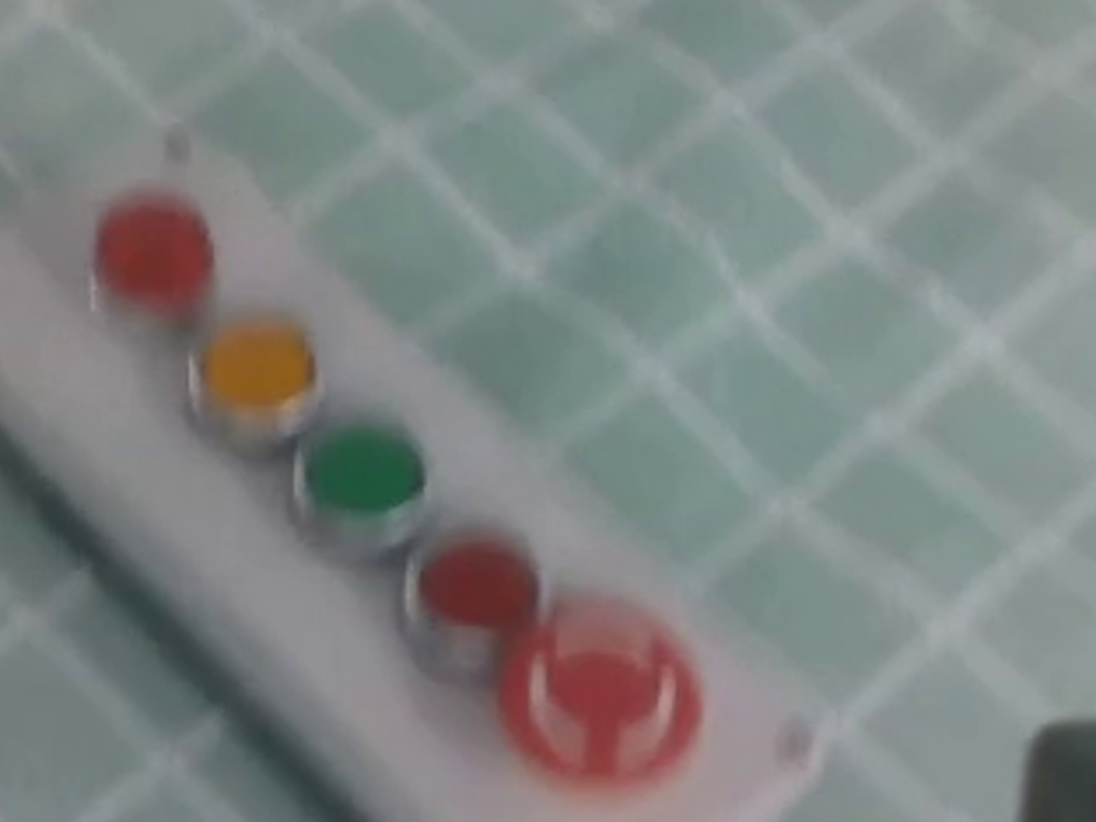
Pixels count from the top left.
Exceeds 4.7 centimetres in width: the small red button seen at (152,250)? Nope.
